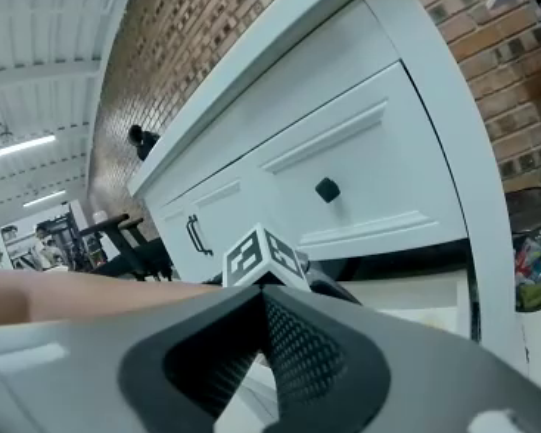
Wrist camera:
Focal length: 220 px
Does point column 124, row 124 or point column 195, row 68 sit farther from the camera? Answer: point column 124, row 124
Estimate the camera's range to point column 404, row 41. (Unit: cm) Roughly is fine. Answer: 17 cm
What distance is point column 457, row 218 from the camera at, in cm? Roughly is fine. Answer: 22 cm
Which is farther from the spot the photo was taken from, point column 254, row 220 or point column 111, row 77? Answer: point column 111, row 77
